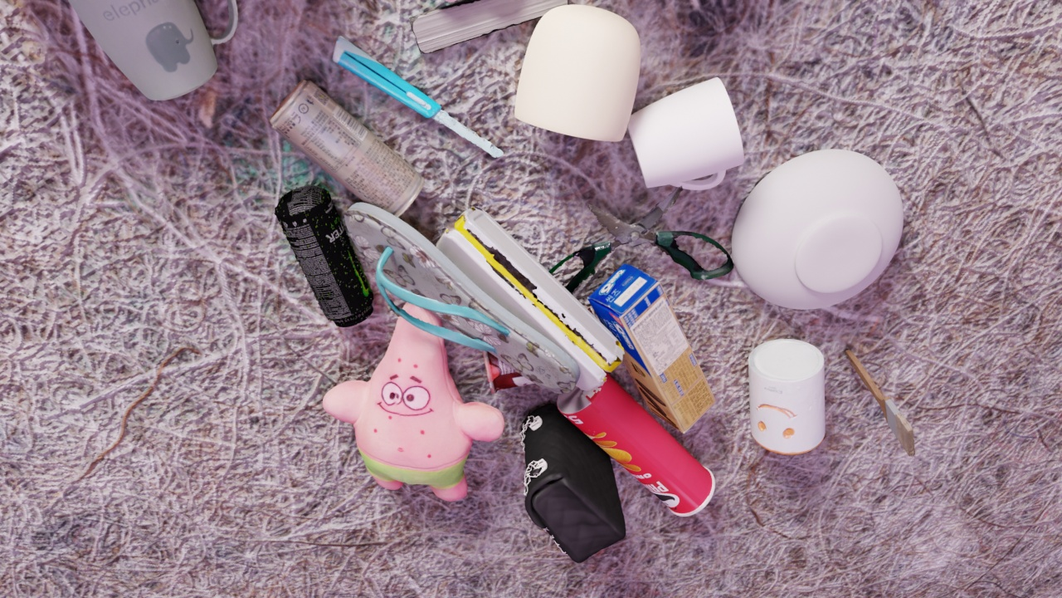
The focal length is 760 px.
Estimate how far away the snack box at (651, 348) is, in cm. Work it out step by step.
Edges: (614, 272), (696, 421)
True size ≈ 17.9 cm
Size in pixels = √((696 - 614)² + (421 - 272)²) = 170 px
Distance from the camera = focal length × true size / size in pixels = 760 × 17.9 / 170 = 80.0 cm
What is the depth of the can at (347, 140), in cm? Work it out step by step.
Edges: (286, 98), (411, 204)
True size ≈ 14.7 cm
Size in pixels = √((411 - 286)² + (204 - 98)²) = 164 px
Distance from the camera = focal length × true size / size in pixels = 760 × 14.7 / 164 = 68.1 cm
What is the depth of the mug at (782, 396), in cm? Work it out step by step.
Edges: (786, 338), (786, 454)
True size ≈ 13.1 cm
Size in pixels = 454 - 338 = 116 px
Distance from the camera = focal length × true size / size in pixels = 760 × 13.1 / 116 = 85.8 cm
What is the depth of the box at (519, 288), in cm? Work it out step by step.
Edges: (456, 221), (608, 372)
True size ≈ 20.6 cm
Size in pixels = √((608 - 456)² + (372 - 221)²) = 214 px
Distance from the camera = focal length × true size / size in pixels = 760 × 20.6 / 214 = 73.2 cm
